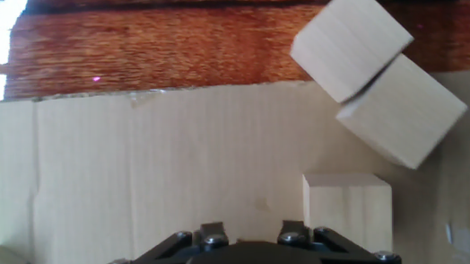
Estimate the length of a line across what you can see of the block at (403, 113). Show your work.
Physical size ~ 6.2 cm
Endpoints: (371, 86), (438, 143)
Size in pixels = sqrt((438 - 371)**2 + (143 - 86)**2) = 88 px
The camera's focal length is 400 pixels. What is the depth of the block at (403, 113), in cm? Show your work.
Depth = focal length * physical size / size in pixels = 400 * 6.2 / 88 = 28.2 cm
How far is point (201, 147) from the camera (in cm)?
35.1
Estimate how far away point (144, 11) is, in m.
0.357
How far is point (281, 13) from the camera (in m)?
0.356
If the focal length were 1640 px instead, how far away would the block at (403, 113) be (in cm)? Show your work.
Depth = focal length * physical size / size in pixels = 1640 * 6.2 / 88 = 115.5 cm
